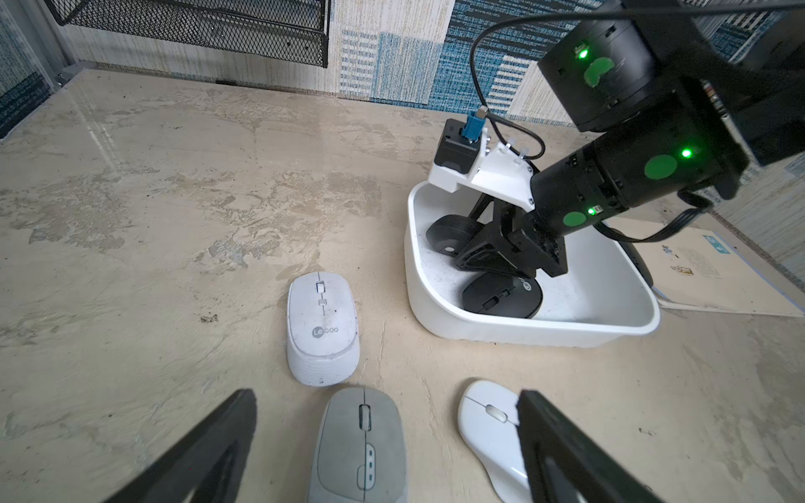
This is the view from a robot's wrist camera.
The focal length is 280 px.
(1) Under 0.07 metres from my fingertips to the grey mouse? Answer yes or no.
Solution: no
